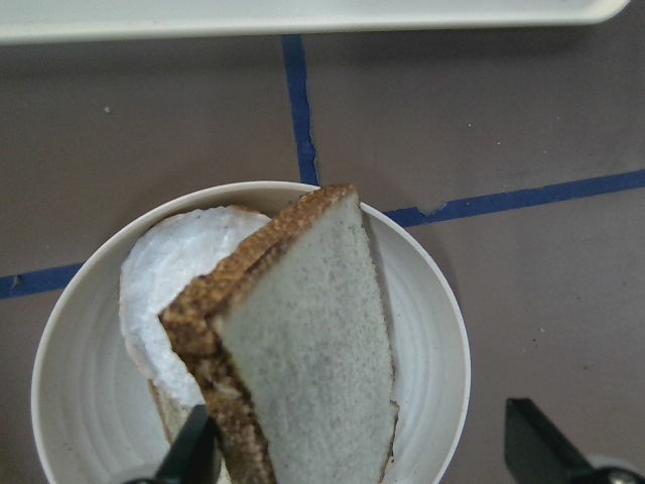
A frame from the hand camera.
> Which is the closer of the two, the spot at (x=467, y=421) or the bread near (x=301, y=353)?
bread near (x=301, y=353)
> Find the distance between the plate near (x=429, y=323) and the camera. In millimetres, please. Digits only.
237
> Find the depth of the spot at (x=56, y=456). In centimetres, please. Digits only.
20
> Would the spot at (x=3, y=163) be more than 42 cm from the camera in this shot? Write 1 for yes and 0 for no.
0
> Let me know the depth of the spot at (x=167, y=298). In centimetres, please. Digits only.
20
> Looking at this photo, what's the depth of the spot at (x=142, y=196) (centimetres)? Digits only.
22
